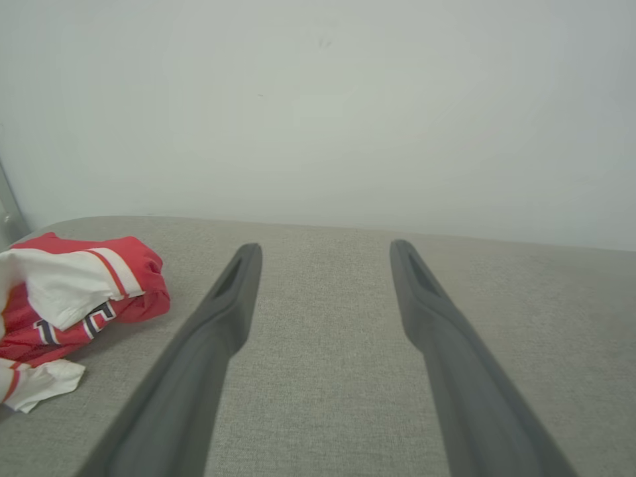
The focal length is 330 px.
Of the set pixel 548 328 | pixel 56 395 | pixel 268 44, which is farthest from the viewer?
pixel 268 44

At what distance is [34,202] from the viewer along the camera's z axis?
2.387ft

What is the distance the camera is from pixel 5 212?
27.76 inches

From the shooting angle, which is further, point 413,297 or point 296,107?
point 296,107

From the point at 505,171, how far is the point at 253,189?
509 millimetres

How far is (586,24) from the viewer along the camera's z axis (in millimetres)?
478

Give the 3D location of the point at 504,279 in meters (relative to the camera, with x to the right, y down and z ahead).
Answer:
(0.231, 0.052, 0.384)

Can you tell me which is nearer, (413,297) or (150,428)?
(150,428)

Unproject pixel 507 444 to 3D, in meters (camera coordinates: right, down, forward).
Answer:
(0.031, 0.034, 0.050)

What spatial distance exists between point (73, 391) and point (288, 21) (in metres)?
0.565

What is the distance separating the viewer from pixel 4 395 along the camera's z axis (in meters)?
0.217

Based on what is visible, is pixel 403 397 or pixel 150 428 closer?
pixel 150 428

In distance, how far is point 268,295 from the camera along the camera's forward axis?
1.115 feet

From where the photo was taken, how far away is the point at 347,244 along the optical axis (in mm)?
450

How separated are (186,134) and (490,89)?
1.872 ft

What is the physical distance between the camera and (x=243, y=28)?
532 mm

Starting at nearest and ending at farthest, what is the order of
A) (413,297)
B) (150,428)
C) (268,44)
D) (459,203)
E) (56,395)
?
1. (150,428)
2. (413,297)
3. (56,395)
4. (268,44)
5. (459,203)

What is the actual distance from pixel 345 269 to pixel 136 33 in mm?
545

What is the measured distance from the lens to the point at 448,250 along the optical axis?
44.4cm

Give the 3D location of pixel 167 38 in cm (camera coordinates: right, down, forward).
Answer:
(-25.8, -34.4, 54.8)

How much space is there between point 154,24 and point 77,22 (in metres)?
0.138

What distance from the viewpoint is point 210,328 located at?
7.5cm

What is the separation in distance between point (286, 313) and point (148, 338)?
0.397ft
